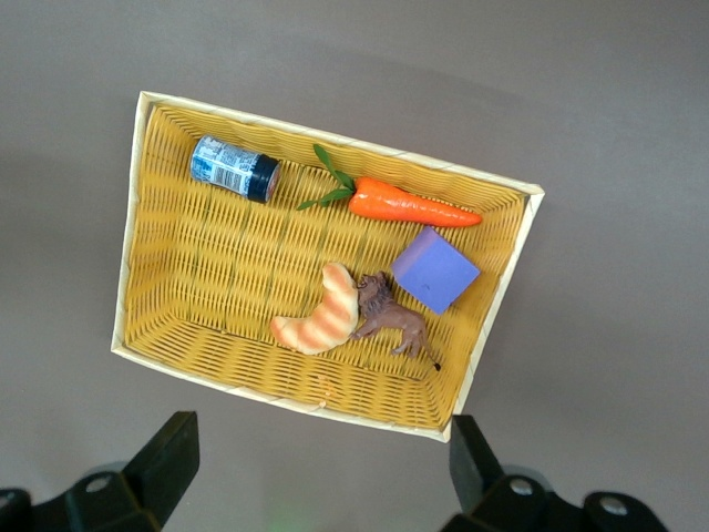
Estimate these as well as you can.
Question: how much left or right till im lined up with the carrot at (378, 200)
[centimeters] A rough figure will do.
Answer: right by 3 cm

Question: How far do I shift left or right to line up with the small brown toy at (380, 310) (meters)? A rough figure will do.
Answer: right by 0.04 m

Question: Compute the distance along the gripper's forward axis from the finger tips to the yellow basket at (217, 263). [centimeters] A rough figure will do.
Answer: 34 cm

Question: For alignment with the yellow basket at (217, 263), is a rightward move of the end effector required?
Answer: no

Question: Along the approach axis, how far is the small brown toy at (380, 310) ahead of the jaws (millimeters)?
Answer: 306 mm

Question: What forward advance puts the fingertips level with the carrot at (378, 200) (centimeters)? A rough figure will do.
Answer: 28 cm

